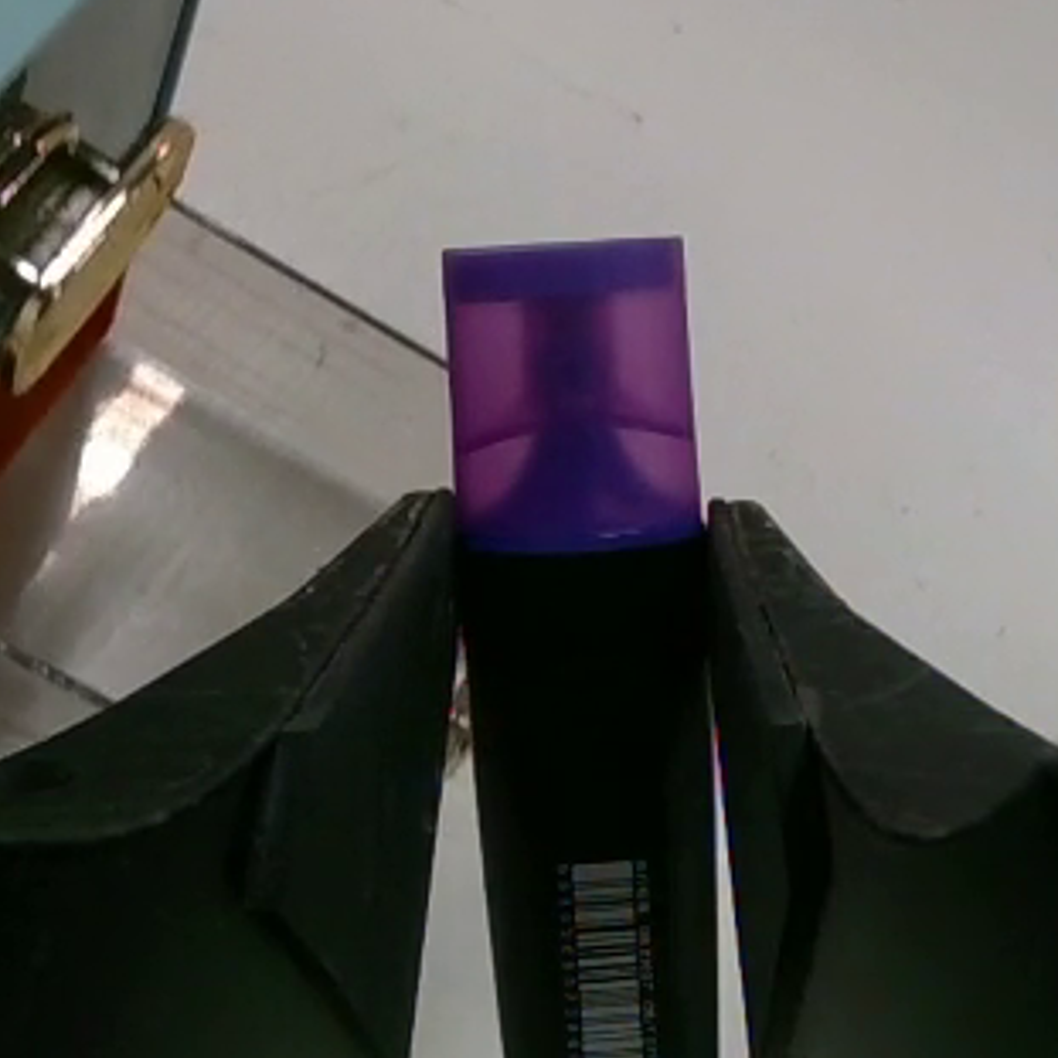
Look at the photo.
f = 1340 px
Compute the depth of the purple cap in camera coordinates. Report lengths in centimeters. About 14cm.
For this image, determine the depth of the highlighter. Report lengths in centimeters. About 14cm.
